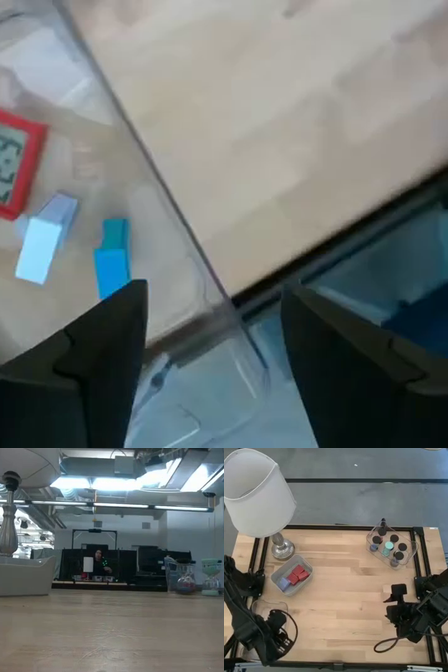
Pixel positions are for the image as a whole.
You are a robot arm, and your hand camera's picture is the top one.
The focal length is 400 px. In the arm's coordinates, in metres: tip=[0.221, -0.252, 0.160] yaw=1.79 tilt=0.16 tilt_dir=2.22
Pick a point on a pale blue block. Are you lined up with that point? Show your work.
Pale blue block: at (44, 236)
Going straight down, the gripper lands at: (154, 187)
Gap right in the picture ≈ -0.062 m
Gap up in the picture ≈ -0.013 m
Picture right, in the arm's axes = (cos(yaw), sin(yaw)) = (cos(1.79), sin(1.79)) = (-0.217, 0.976)
Picture up, in the arm's axes = (-sin(yaw), cos(yaw)) = (-0.976, -0.217)
Move = gap right × picture right + gap up × picture up = -0.062 × (-0.217, 0.976) + (-0.013) × (-0.976, -0.217) = (0.026, -0.058) m
Goal = tip + move = (0.221, -0.252) + (0.026, -0.058) = (0.247, -0.310) m
Distance to move = √(0.026² + (-0.058)²) = 0.064 m
Lined up (within 0.02 m)? 0.064 ≥ 0.02, so no
